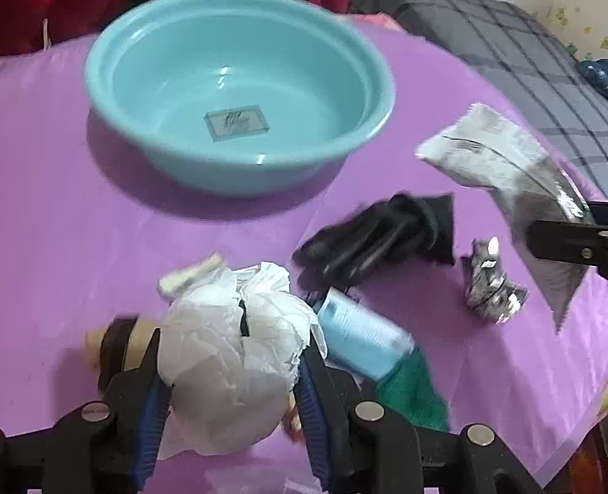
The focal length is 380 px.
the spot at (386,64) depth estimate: 0.33 meters
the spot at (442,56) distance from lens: 0.53 meters
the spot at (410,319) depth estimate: 0.31 meters
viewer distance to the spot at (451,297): 0.33 meters
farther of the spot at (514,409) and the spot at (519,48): the spot at (519,48)
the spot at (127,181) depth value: 0.31 meters
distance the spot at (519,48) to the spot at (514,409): 1.52 meters
